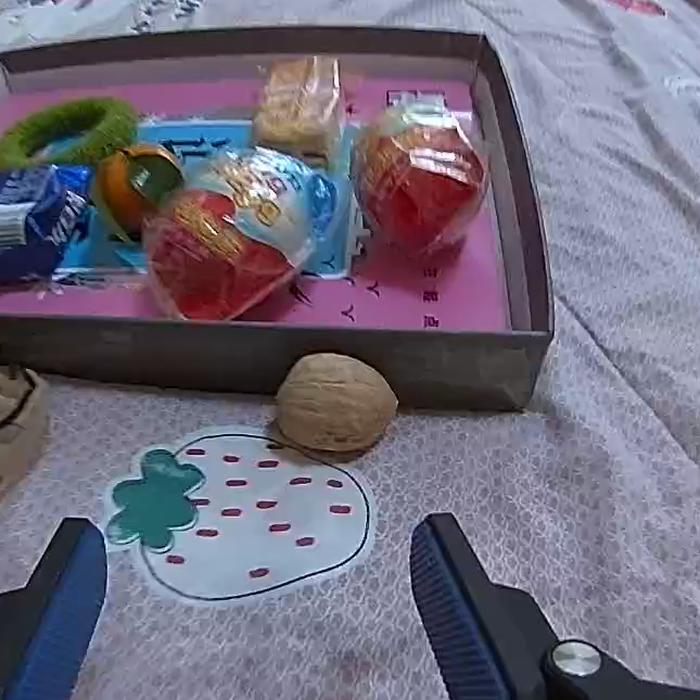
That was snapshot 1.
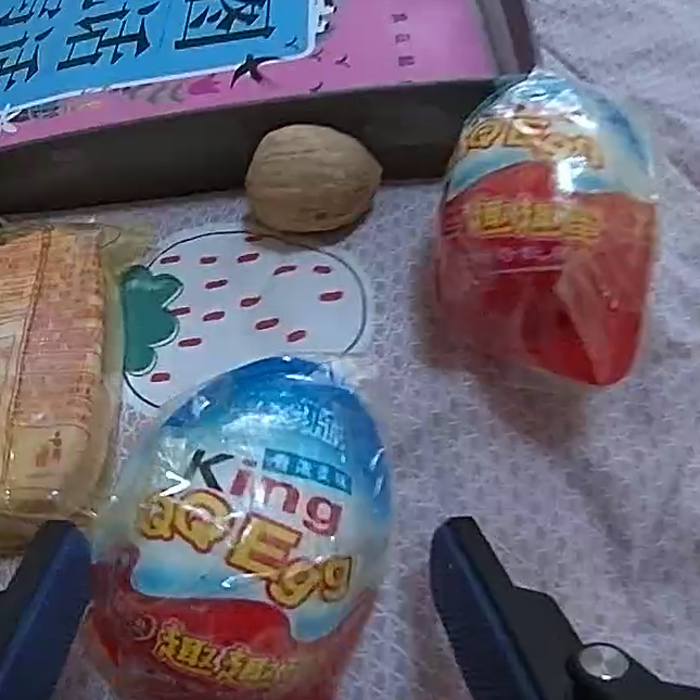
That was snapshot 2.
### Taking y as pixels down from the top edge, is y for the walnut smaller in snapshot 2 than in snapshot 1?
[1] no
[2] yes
[2]

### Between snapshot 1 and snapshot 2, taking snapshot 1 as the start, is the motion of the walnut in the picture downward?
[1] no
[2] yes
[1]

